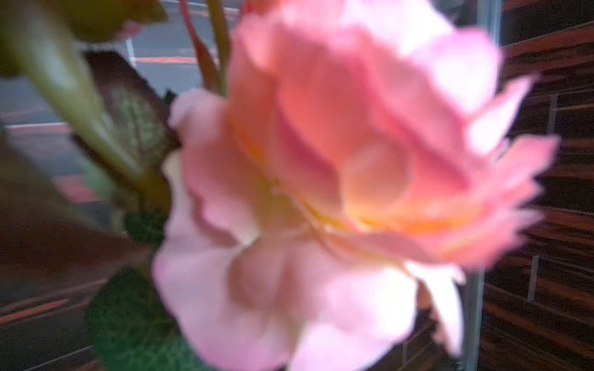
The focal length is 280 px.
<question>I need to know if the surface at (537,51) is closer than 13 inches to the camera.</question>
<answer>no</answer>
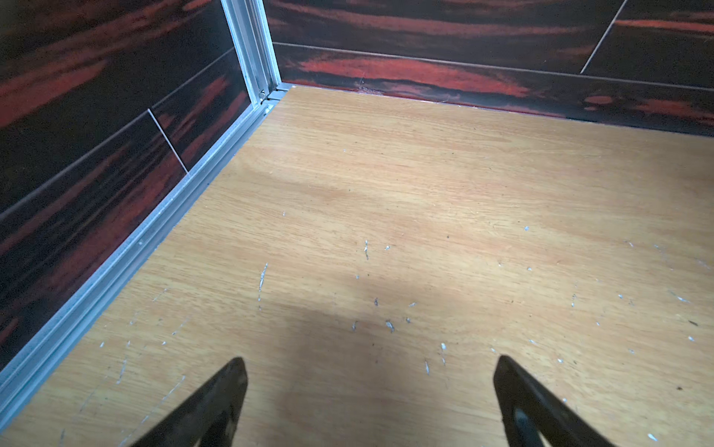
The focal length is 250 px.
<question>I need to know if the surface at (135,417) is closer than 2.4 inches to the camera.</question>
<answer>no</answer>
